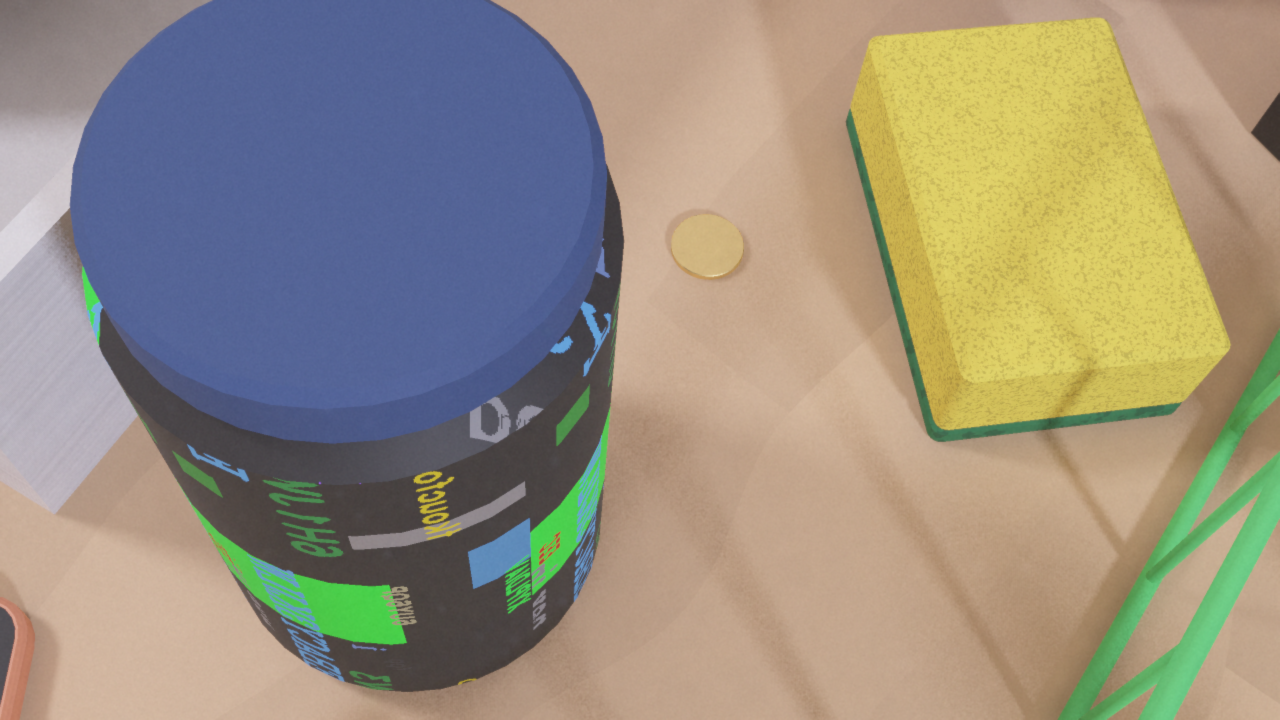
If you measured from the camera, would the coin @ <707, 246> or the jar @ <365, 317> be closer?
I'd say the jar.
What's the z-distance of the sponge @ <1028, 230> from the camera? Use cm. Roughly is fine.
Somewhere near 33 cm.
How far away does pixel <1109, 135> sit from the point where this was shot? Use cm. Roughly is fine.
Its depth is about 35 cm.
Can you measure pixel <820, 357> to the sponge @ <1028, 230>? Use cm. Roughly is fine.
I get 6 cm.
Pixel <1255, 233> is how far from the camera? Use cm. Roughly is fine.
I'd say 38 cm.
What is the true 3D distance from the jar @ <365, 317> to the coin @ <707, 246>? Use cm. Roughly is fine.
~18 cm
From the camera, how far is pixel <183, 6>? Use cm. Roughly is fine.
I'd estimate 39 cm.
